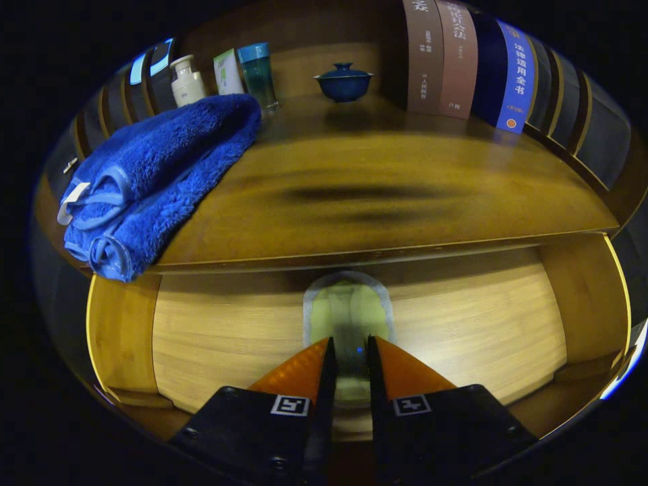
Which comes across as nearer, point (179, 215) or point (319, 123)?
point (179, 215)

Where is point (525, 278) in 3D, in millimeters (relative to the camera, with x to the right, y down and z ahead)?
(215, 42, 162)

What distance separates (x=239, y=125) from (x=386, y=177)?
124 millimetres

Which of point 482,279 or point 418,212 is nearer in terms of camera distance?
point 418,212

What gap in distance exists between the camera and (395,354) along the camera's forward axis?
10.3cm

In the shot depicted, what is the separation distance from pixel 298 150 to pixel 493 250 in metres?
0.148

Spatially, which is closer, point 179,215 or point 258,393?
point 258,393

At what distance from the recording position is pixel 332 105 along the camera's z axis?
224 millimetres

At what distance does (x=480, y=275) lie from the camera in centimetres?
17.7

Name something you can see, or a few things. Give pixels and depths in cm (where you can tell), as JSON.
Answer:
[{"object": "drawer", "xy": [471, 324], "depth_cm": 15.1}, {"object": "folded blue towel", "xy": [153, 175]}, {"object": "blue lidded bowl", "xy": [344, 82]}, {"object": "teal cup", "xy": [258, 74]}, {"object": "white bottle", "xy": [187, 79]}, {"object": "pale carton", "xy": [229, 71]}]

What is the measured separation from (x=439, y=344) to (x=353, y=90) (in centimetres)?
31.4

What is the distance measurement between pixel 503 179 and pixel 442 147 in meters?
0.054

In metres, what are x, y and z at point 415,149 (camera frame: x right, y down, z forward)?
(0.062, -0.077, 0.134)

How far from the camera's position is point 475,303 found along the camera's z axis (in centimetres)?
16.2

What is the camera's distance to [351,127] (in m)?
0.170

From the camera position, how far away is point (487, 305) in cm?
15.7

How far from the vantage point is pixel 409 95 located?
6.46 inches

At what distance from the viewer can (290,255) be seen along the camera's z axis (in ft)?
0.304
